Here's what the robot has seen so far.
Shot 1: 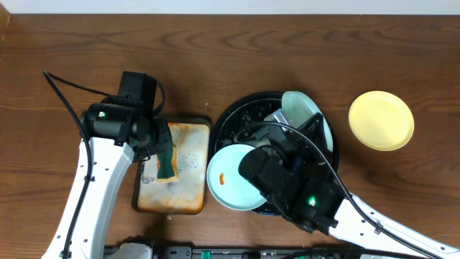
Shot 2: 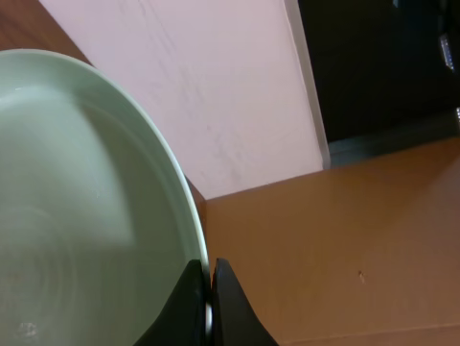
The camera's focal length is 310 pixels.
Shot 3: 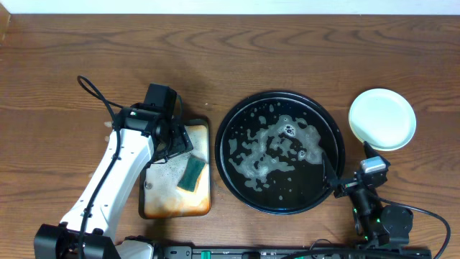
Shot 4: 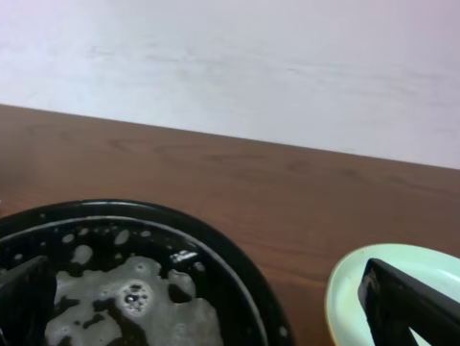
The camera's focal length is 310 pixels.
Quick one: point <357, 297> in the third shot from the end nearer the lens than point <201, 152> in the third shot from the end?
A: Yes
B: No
A: Yes
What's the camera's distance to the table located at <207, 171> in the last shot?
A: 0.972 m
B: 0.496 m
B: 0.496 m
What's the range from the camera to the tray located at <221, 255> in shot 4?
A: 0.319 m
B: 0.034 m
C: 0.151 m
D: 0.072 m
A: 0.319 m
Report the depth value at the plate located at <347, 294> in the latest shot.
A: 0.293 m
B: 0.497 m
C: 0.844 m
A: 0.293 m
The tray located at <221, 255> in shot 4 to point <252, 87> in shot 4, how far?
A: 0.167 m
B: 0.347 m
B: 0.347 m
